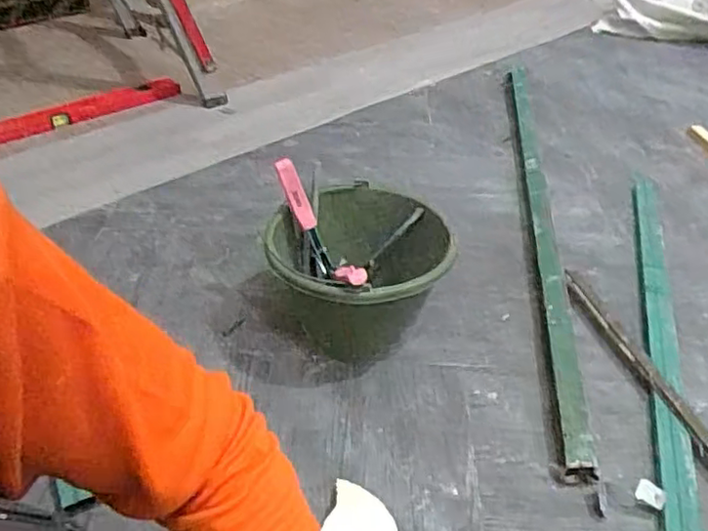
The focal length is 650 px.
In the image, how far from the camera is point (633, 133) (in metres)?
1.472

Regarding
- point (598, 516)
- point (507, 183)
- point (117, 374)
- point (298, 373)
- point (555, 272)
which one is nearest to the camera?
point (117, 374)

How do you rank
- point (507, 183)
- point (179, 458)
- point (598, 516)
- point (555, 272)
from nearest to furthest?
point (179, 458), point (598, 516), point (555, 272), point (507, 183)

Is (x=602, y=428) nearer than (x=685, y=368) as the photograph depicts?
Yes

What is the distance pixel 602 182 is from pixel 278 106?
0.768 meters

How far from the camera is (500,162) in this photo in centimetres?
138.6

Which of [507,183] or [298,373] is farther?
[507,183]

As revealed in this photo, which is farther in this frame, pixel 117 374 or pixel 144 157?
pixel 144 157

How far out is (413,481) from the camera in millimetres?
761

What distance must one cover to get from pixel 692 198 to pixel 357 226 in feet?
2.384

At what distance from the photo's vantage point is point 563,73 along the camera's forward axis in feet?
5.430

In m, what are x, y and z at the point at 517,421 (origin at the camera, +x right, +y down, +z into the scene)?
(0.209, 0.199, 0.830)

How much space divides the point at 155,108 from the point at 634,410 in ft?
4.133

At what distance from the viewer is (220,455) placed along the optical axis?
1.248 ft

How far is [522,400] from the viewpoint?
854mm

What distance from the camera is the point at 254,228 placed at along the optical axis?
46.42 inches

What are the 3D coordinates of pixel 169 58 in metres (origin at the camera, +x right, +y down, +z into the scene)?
(-0.543, -0.610, 1.905)

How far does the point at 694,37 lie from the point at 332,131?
3.893 ft

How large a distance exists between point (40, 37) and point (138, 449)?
6.801 feet

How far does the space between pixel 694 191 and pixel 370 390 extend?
0.851m

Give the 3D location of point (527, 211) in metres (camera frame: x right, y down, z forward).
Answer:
(0.330, -0.103, 1.233)

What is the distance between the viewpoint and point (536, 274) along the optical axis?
107.9 centimetres

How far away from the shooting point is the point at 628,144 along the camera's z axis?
143.7 centimetres
